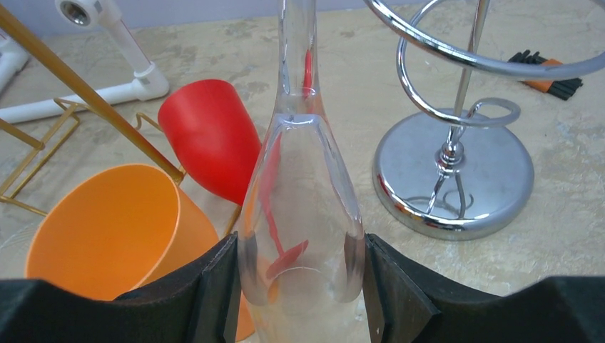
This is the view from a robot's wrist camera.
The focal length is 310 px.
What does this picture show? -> A gripper with black fingers is holding a clear stemmed glass upside down, with colored cups on a gold wire rack and a chrome stand behind it.
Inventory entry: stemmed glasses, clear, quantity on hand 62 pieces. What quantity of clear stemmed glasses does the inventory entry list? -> The entry lists 62 pieces.
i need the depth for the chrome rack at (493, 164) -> 289 millimeters
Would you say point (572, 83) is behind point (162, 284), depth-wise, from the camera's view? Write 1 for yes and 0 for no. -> 1
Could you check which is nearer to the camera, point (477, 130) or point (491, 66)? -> point (491, 66)
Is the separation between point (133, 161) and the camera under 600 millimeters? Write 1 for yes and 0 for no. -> 1
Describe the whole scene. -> A clear stemmed glass is held upside down between two black gripper fingers above a pale, wood-look surface. On the left, an orange cup and a red cup are on a gold wire rack, with white pipes behind them. On the right is a shiny chrome stand with a round base and curved wire loops, and a small black and orange item lies beyond it.
